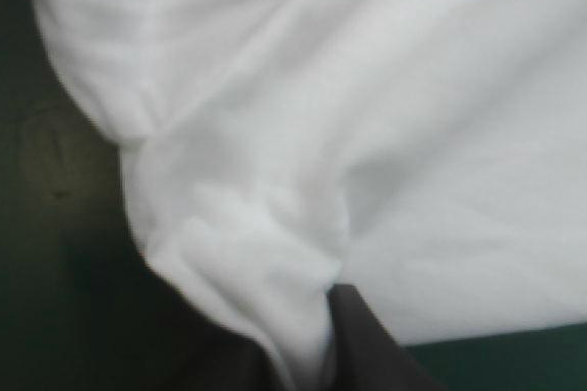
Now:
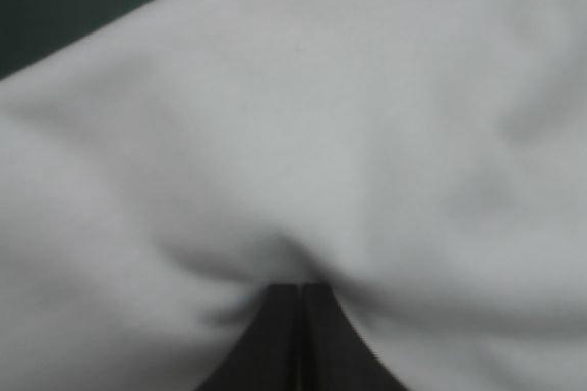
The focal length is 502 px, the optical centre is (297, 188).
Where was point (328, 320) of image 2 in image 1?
on the gripper
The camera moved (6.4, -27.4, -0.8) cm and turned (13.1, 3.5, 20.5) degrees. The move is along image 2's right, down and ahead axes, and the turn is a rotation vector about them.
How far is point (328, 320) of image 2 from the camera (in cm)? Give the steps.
Same point in image 1: it moves with the camera, so can't triangulate
Depth ≈ 9.6 cm
